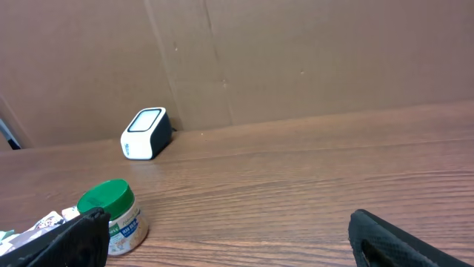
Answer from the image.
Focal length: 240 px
Camera depth of the white barcode scanner relative to the label: farther.
To be in the horizontal centre of the wrist-camera image, the label would need to be nudged to the right.
The answer for where the label is vertically in the image relative to the white barcode scanner is down.
Considering only the image's vertical axis, the way the white barcode scanner lies from the jar is up.
the jar is the destination; in depth from the camera, the white barcode scanner goes closer
